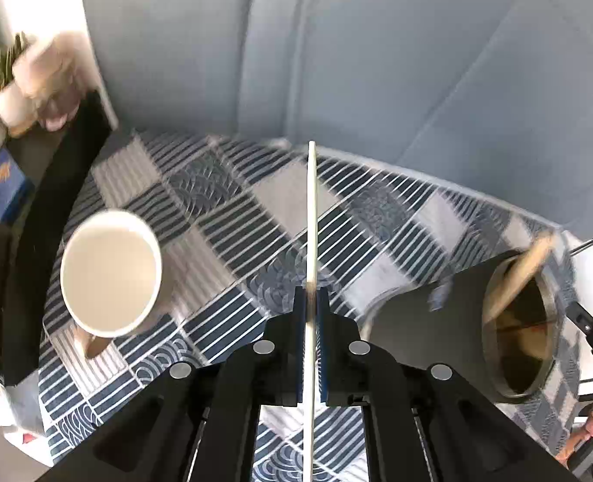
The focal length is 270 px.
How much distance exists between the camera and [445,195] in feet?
1.164

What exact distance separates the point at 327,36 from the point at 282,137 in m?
0.145

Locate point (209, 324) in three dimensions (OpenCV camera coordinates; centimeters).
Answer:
(-8.1, 7.8, 23.3)

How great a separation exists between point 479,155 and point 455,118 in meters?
0.085

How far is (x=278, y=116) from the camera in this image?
0.274 meters

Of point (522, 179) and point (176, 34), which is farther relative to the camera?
point (522, 179)

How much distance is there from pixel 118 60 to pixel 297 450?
44.0cm

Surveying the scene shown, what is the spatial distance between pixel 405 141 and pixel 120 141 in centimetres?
36.4

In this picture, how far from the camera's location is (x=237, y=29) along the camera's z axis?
174 millimetres

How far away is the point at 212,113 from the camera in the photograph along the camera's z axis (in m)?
0.273

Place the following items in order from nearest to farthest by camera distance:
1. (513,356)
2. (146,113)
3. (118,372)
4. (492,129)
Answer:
1. (513,356)
2. (118,372)
3. (492,129)
4. (146,113)

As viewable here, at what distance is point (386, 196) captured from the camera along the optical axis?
1.073 feet

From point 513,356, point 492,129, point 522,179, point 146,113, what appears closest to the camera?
point 513,356

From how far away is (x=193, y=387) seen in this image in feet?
0.206

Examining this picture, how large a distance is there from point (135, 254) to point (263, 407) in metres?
0.177

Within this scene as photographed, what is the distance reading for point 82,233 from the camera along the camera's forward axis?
0.169 m

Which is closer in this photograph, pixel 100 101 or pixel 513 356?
pixel 513 356

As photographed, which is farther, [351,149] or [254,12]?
[351,149]

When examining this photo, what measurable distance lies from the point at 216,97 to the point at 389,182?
24.2cm

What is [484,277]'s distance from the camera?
0.425 feet

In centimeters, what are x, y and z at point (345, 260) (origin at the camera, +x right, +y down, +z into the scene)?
(5.2, 2.1, 28.4)

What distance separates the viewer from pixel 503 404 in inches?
9.82

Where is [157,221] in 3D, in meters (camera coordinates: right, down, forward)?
(-0.147, -0.019, 0.255)
